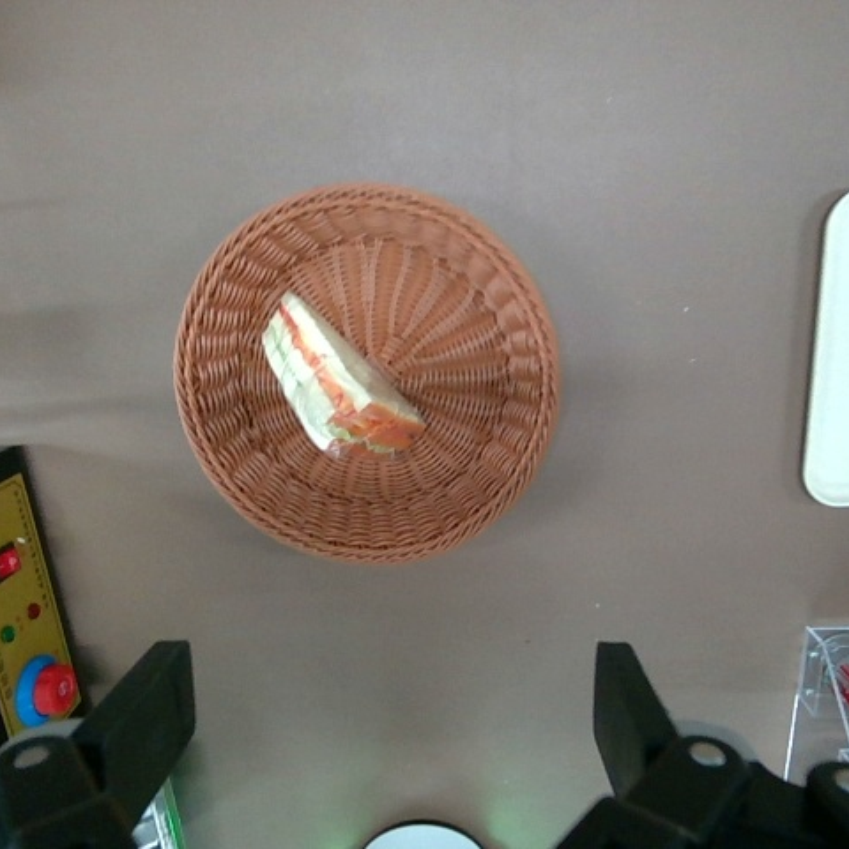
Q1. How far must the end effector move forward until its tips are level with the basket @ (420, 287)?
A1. 0.403 m more.

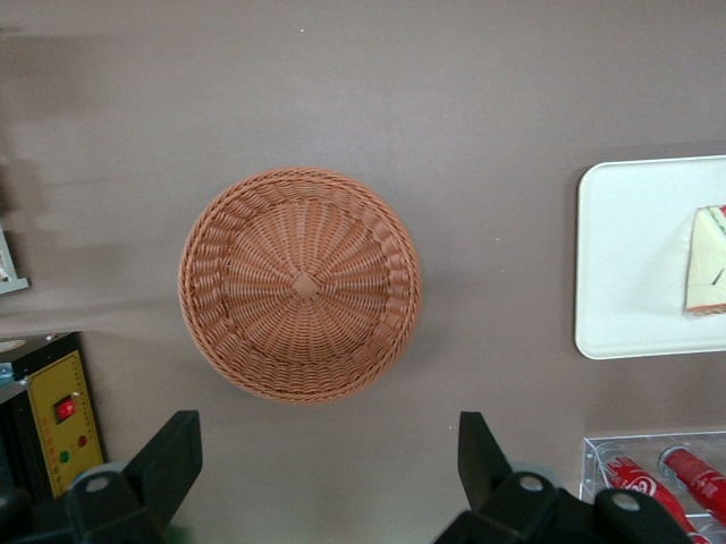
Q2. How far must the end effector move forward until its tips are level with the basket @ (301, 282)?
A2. 0.412 m more.

